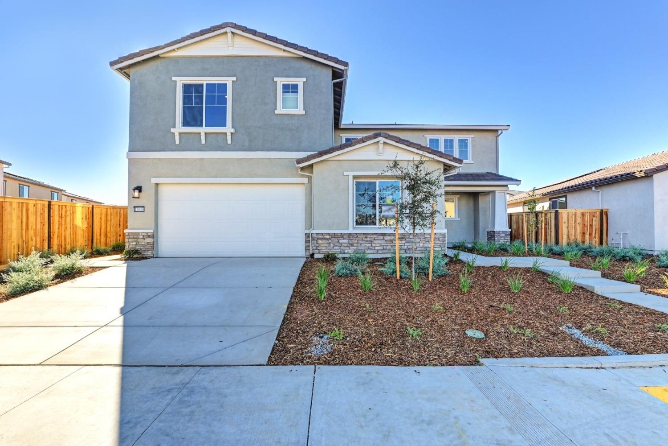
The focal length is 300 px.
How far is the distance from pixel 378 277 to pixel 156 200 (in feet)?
26.7

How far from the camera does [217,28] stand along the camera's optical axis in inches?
404

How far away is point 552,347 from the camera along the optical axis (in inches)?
154

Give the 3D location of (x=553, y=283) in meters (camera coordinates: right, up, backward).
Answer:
(4.82, -1.33, -6.60)

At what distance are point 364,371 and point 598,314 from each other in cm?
445

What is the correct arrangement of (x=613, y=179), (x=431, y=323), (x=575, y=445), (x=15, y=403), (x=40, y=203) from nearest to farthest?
(x=575, y=445) → (x=15, y=403) → (x=431, y=323) → (x=40, y=203) → (x=613, y=179)

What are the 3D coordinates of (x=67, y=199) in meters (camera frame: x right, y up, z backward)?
(-28.08, 2.51, -31.56)

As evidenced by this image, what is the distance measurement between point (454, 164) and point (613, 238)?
8766 mm

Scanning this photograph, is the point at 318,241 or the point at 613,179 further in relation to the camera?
the point at 613,179

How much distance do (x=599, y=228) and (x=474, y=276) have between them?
10.0 metres

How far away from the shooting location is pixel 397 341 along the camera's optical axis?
4.00 metres

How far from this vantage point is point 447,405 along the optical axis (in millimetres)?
2703

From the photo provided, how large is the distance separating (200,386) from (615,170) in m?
19.2

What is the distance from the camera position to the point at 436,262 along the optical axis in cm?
733

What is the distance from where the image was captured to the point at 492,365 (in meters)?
3.45

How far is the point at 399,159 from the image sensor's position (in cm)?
973

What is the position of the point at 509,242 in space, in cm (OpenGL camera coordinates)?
(802, -89, -1373)

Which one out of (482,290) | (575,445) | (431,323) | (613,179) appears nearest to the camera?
(575,445)

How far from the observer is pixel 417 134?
1573cm

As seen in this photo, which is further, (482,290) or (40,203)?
(40,203)

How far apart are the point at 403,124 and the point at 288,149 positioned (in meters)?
7.71

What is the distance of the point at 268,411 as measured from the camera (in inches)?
102

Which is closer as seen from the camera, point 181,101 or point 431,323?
point 431,323
